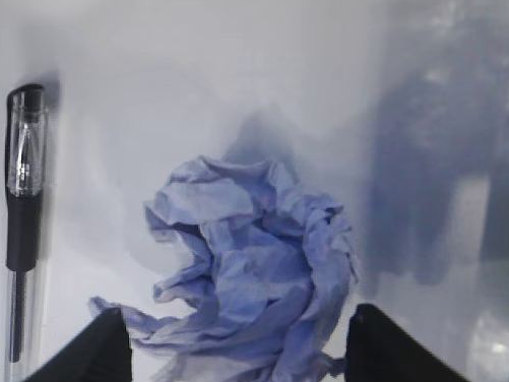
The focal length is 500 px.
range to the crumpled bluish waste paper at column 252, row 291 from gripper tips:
1.1 centimetres
